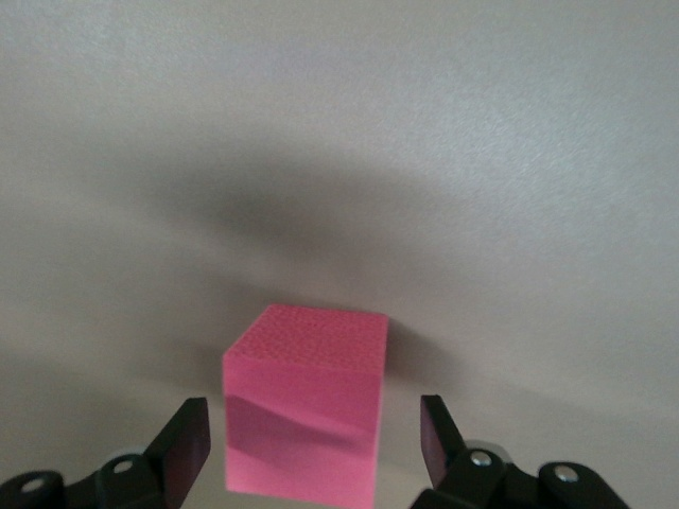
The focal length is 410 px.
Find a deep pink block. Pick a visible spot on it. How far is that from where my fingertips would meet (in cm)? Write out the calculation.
Where the fingertips would meet: at (314, 405), depth ≈ 16.4 cm
Deep pink block: at (305, 370), depth ≈ 14.2 cm
Ahead = object depth − fingertip depth = 14.2 − 16.4 = -2.2 cm
Right of the fingertips ≈ -0.2 cm
Down from the fingertips ≈ -2.0 cm
Straight-line distance = √(ahead² + right² + down²) = √((-2.2)² + (-0.2)² + (-2.0)²) = 3.0 cm
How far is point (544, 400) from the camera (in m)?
0.195
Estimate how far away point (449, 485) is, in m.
0.096
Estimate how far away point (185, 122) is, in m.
0.190
